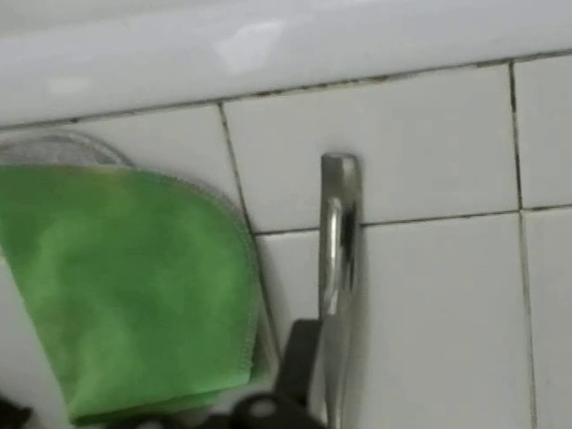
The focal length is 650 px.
Operator: What does the folded green cloth measure across, in cm? Round it.
Robot: 10 centimetres
Operator: Taking depth into account, what's the distance between the shiny metal utensil at pixel (338, 216) and the folded green cloth at pixel (137, 287), in cm? Round it.
Robot: 9 centimetres
